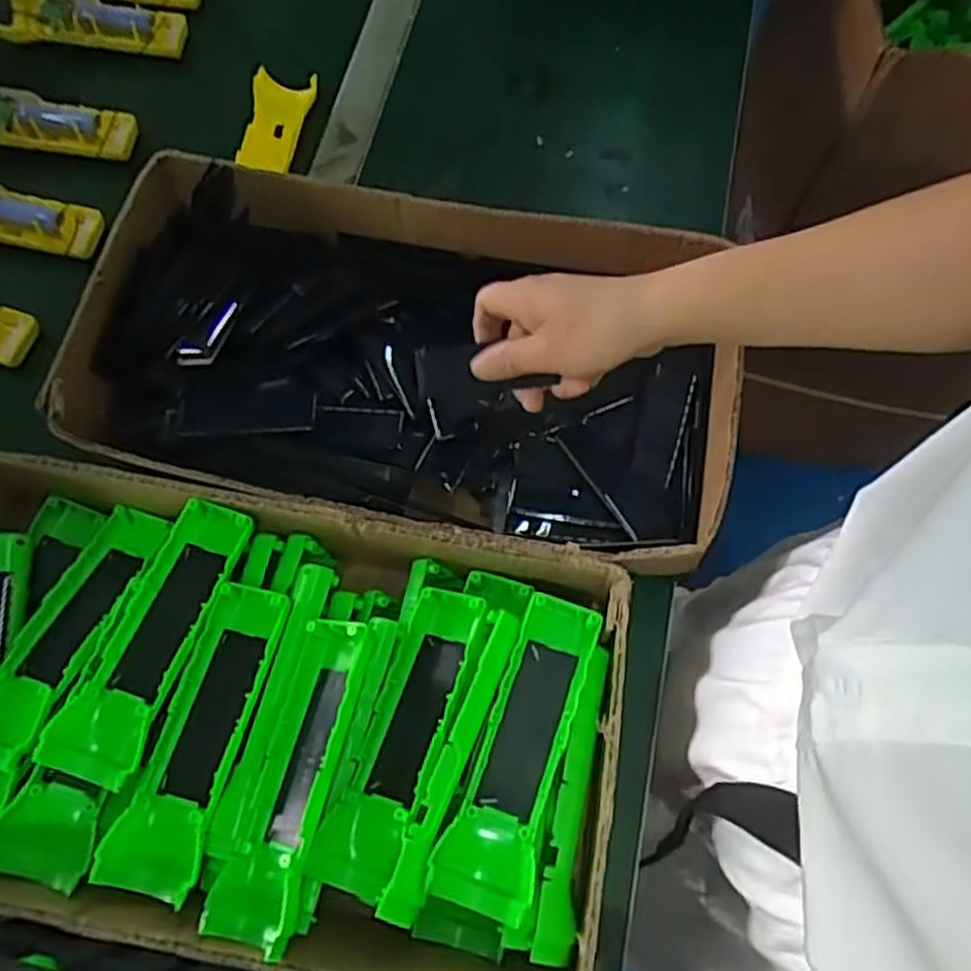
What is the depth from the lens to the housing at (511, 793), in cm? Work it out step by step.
Edges: (549, 595), (480, 916)
Actual size across the view ~ 17.5 cm
Size in the image = sqrt((549 - 480)**2 + (916 - 595)**2) = 328 px
Focal length ~ 780 px
Distance from the camera = focal length * actual size / size in the image = 780 * 17.5 / 328 = 41.6 cm
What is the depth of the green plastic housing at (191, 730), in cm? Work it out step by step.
Edges: (243, 585), (136, 894)
Actual size across the view ~ 17.9 cm
Size in the image = sqrt((243 - 136)**2 + (894 - 585)**2) = 327 px
Distance from the camera = focal length * actual size / size in the image = 780 * 17.9 / 327 = 42.7 cm
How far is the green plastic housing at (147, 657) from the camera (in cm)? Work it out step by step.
Edges: (211, 502), (74, 778)
Actual size across the view ~ 17.8 cm
Size in the image = sqrt((211 - 74)**2 + (778 - 502)**2) = 308 px
Distance from the camera = focal length * actual size / size in the image = 780 * 17.8 / 308 = 45.1 cm
